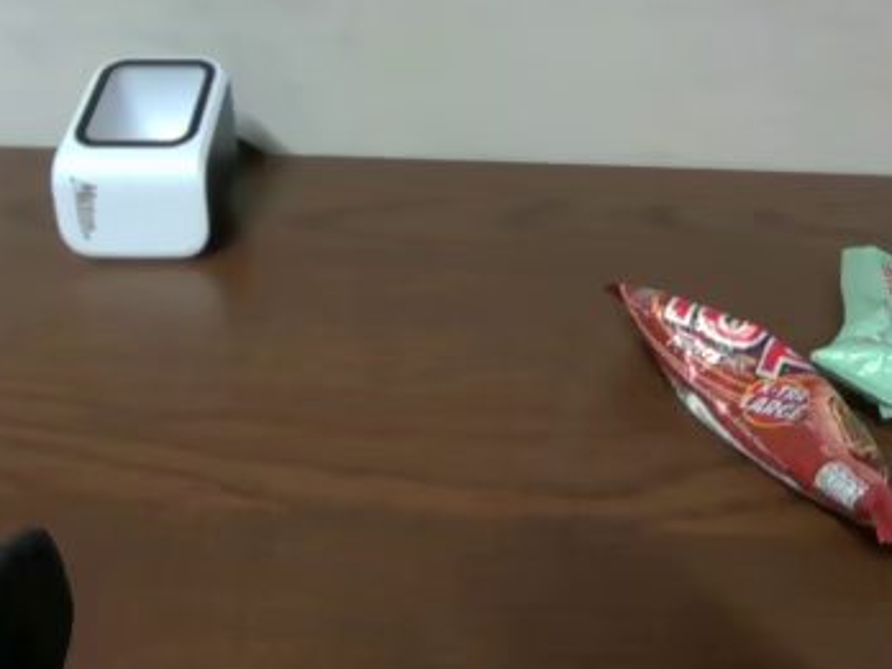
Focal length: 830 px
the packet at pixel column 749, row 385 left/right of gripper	right
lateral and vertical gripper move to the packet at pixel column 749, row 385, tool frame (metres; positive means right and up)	0.121, -0.115
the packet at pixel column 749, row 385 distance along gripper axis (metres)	0.230
